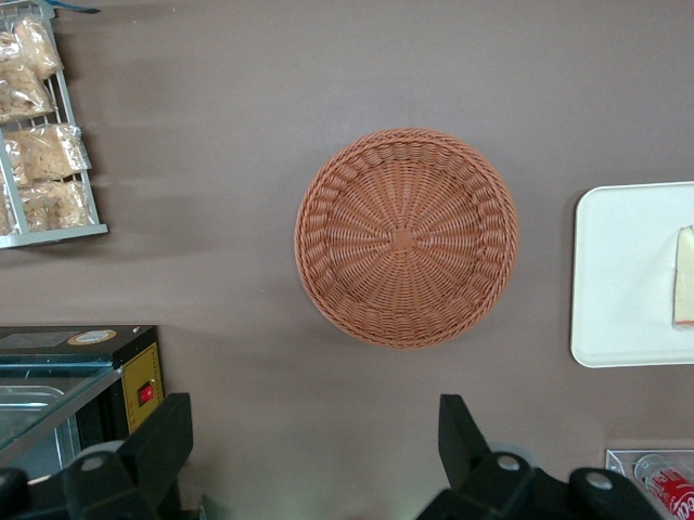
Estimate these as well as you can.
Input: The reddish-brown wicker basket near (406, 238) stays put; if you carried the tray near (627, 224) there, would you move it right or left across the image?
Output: Left
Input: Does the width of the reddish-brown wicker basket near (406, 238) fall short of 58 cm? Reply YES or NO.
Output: YES
